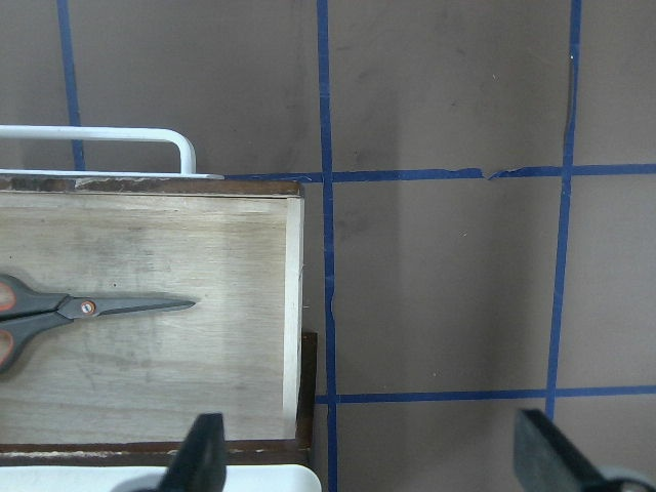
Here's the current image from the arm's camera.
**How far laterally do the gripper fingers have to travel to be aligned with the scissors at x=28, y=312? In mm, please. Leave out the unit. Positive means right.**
-234

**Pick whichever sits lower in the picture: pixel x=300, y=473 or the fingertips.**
pixel x=300, y=473

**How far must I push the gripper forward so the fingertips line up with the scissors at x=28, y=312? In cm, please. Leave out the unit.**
18.7

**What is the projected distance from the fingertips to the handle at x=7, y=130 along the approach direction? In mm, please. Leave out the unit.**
164

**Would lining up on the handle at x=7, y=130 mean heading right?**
no

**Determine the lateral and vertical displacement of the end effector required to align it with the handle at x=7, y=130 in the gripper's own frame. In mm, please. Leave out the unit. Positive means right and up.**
-226, 120

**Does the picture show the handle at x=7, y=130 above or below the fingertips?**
above

